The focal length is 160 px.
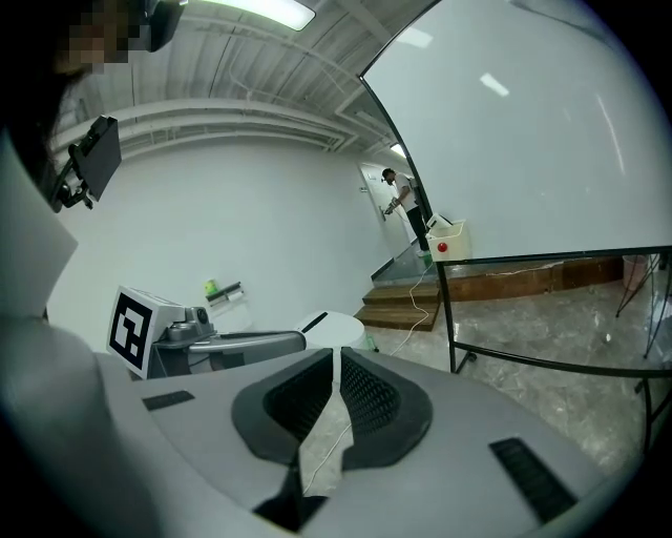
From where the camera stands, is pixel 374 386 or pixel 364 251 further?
pixel 364 251

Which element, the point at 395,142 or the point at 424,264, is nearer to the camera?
the point at 424,264

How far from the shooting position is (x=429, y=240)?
1.573 ft

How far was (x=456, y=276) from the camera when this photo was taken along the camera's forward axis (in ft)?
4.735

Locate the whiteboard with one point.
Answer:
[525,138]

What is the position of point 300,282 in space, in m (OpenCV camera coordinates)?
(-0.375, 0.130, 1.591)

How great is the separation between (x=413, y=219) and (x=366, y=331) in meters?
2.002

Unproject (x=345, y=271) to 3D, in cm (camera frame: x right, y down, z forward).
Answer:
(10.8, 2.9, 205.7)

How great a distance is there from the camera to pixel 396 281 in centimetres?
213.8

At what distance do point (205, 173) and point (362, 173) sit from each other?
2.601 meters

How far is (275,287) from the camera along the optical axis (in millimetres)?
1404

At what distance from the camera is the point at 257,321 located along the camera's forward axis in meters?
1.241

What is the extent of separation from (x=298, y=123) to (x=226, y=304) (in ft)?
6.802

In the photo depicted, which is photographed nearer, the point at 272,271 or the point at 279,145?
the point at 272,271

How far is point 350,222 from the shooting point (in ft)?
7.486

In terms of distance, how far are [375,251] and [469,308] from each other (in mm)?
1620

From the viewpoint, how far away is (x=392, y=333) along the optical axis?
152.9 centimetres

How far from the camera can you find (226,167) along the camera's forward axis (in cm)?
118.7
